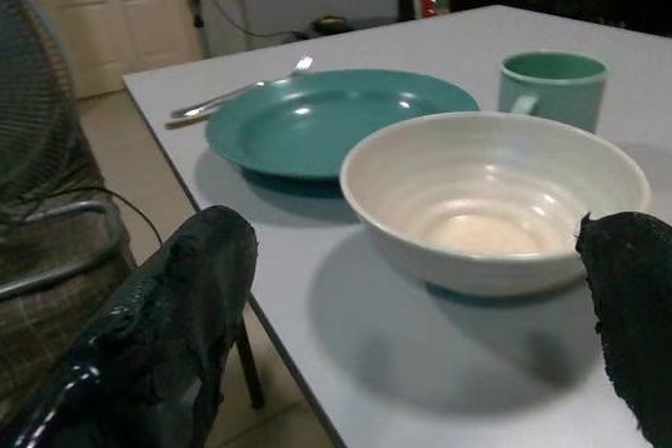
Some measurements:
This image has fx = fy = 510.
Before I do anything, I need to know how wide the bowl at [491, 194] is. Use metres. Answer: about 0.147m
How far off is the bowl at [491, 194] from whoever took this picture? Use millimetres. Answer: about 317mm
